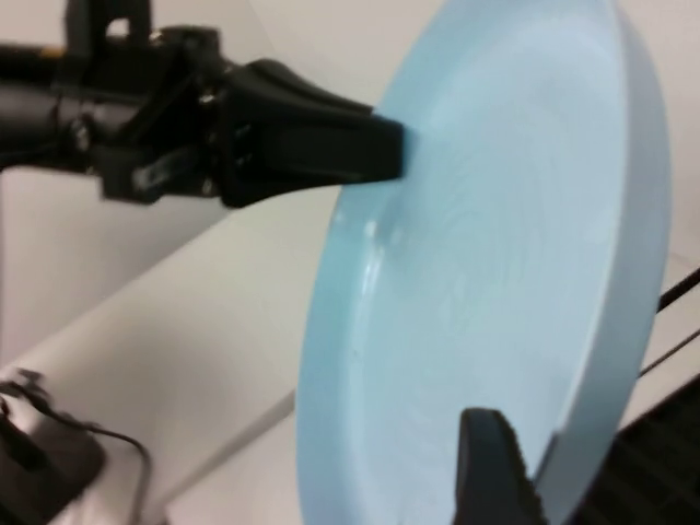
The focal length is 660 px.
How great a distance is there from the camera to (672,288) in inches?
23.94

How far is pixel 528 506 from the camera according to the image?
8.3 cm

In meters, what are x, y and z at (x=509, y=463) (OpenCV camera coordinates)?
(0.024, 0.027, 0.094)

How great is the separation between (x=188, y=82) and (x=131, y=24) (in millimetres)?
29

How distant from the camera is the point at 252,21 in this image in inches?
36.70

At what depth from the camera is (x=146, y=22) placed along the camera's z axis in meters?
0.255

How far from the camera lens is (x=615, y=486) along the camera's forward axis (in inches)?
18.61

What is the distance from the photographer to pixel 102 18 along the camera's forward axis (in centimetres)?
24.1

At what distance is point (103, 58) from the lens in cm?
26.0

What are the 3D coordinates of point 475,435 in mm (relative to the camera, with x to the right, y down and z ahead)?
(21, 25, 101)

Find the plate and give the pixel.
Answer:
(481, 252)

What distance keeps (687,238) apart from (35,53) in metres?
0.584

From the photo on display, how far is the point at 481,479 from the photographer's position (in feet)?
0.291
